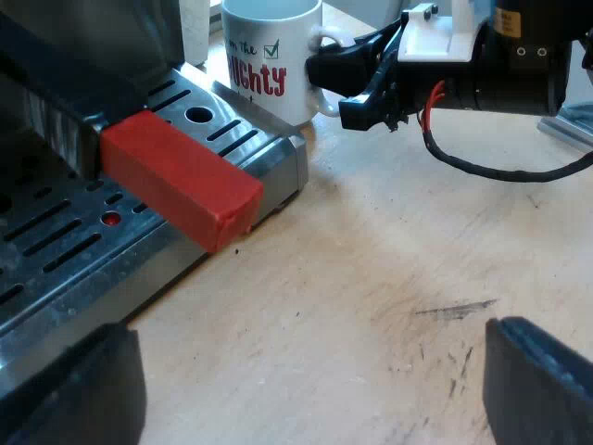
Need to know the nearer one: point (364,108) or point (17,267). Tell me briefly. Point (17,267) is closer to the camera.
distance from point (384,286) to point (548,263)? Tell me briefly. Best guess: 14.1 centimetres.
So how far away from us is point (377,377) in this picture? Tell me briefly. That's 34.3 centimetres.
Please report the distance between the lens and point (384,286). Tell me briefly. About 39.4 centimetres.
